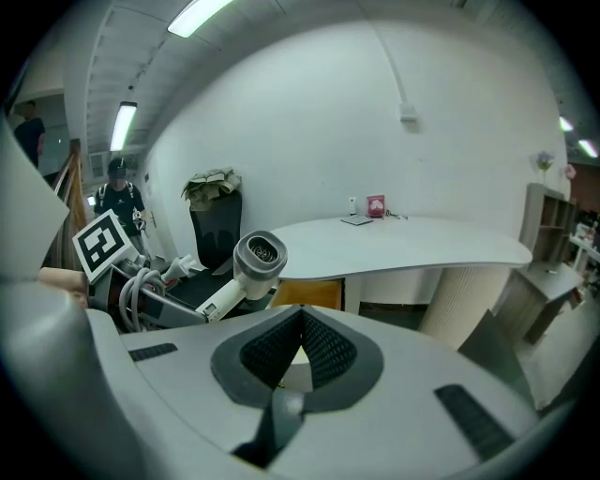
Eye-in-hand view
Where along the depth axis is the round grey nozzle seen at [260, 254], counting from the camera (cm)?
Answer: 17.3 cm
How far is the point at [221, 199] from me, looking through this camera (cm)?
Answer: 88.9 cm
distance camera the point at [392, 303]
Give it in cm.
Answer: 89.0 cm
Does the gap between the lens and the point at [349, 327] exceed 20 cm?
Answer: nope
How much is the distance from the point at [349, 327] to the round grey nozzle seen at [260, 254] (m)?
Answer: 0.131 m
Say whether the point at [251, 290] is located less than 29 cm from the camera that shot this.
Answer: yep
